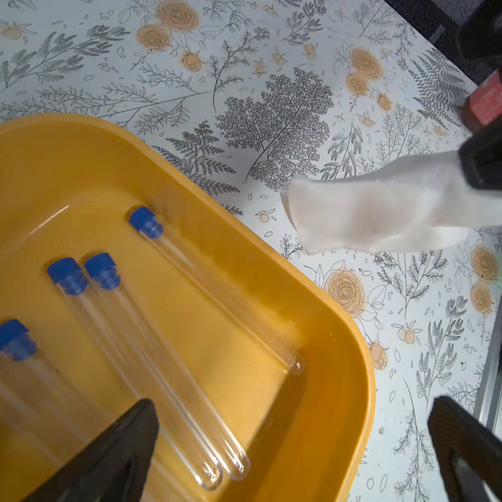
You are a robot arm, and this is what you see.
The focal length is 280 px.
To be in line with the glossy yellow plastic tray located at (25, 197), the fingertips should slide 0.161 m to the left.
The gripper's remaining advance to be level with the glossy yellow plastic tray located at (25, 197) is 0.103 m.
In its own frame, the gripper should go toward the small white cloth located at (413, 206) by 0.042 m to the right and 0.057 m up.
